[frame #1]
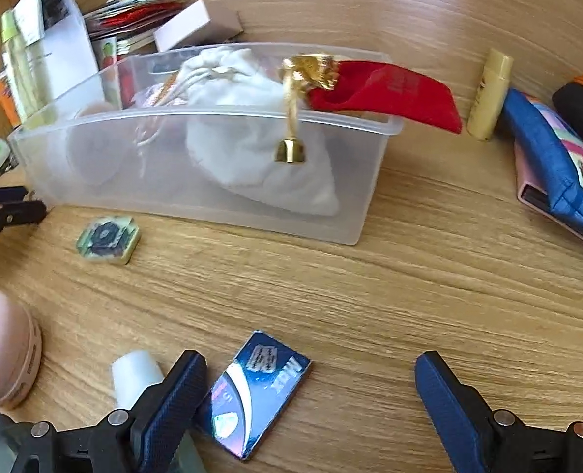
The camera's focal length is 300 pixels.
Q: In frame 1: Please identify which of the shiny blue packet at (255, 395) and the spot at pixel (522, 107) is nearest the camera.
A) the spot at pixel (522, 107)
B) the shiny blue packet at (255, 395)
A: B
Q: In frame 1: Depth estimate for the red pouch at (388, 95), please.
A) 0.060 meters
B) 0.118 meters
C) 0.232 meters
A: B
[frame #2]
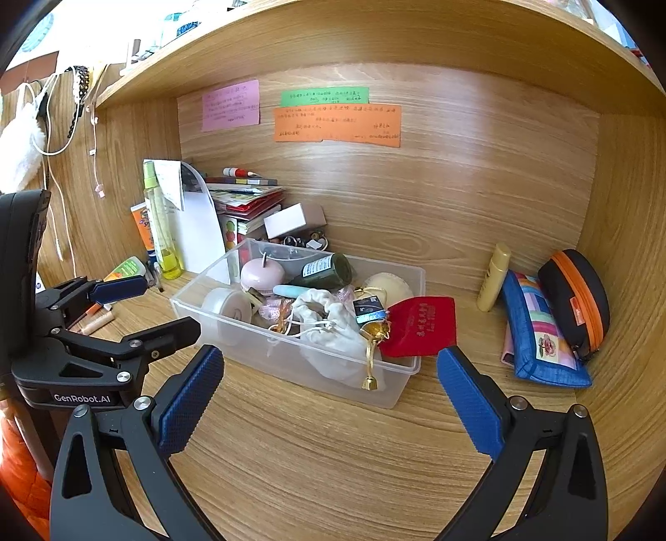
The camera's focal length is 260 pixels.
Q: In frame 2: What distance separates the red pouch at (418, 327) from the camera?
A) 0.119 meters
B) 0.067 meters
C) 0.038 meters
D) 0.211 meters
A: D
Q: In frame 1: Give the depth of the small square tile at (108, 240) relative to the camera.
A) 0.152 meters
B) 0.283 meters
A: A
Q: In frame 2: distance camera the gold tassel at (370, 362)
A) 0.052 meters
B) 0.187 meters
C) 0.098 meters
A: B
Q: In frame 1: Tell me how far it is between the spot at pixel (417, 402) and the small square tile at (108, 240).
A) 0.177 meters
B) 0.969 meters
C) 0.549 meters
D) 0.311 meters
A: A
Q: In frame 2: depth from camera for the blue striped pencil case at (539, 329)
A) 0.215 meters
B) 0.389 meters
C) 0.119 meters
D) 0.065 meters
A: A
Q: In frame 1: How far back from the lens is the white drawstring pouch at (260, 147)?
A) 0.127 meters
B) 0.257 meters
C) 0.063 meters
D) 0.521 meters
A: A
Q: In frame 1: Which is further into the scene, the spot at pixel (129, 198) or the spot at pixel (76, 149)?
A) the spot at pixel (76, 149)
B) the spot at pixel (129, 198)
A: B
